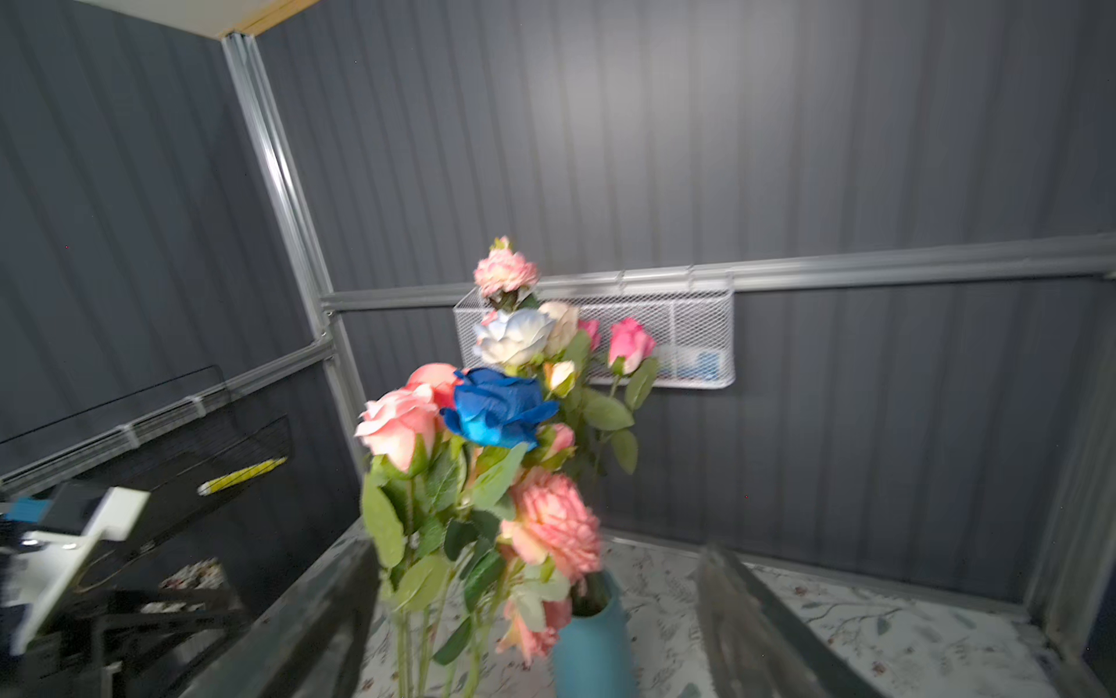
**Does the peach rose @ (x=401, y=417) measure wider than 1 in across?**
yes

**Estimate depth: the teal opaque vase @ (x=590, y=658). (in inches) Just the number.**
15.2

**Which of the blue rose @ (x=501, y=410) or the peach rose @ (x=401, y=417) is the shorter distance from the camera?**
blue rose

